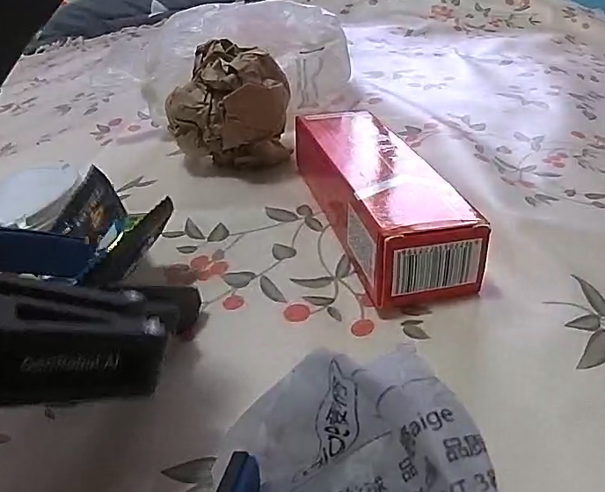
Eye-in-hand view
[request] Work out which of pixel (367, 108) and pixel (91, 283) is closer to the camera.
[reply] Pixel (91, 283)
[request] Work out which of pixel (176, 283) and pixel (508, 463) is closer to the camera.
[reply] Pixel (508, 463)
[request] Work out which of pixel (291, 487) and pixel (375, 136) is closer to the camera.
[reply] Pixel (291, 487)
